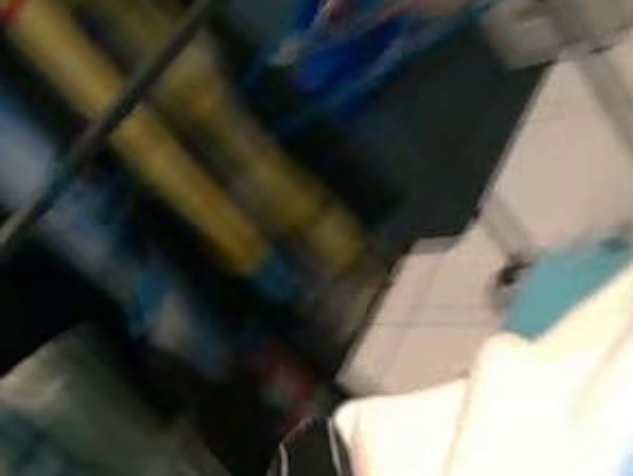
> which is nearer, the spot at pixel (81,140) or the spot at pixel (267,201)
the spot at pixel (81,140)
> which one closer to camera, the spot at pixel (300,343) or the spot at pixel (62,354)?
the spot at pixel (62,354)
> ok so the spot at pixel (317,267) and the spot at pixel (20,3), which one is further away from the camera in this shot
the spot at pixel (317,267)
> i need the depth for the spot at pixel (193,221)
roughly 76.5 cm
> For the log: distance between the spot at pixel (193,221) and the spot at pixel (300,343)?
roughly 15.1 cm
